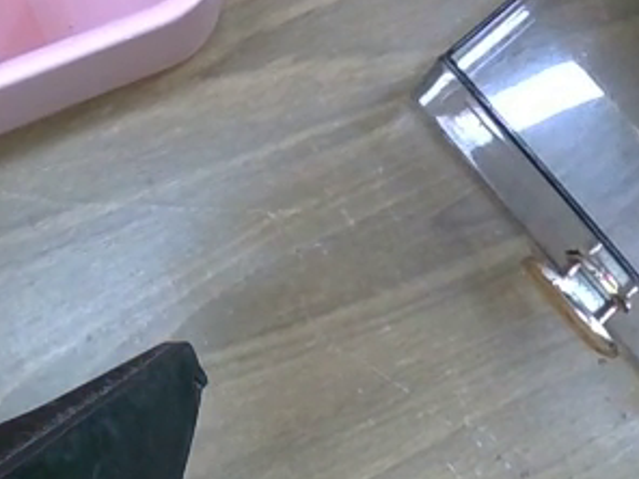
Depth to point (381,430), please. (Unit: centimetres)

about 28.1 centimeters

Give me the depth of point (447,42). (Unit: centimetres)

about 28.1 centimeters

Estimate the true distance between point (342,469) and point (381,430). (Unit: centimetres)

about 1.8 centimeters

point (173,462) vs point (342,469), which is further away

point (342,469)

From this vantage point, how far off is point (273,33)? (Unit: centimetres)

about 28.0 centimeters

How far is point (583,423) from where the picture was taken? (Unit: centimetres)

about 28.3 centimeters

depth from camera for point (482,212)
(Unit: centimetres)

about 28.2 centimeters

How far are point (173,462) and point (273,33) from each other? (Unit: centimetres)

about 17.0 centimeters

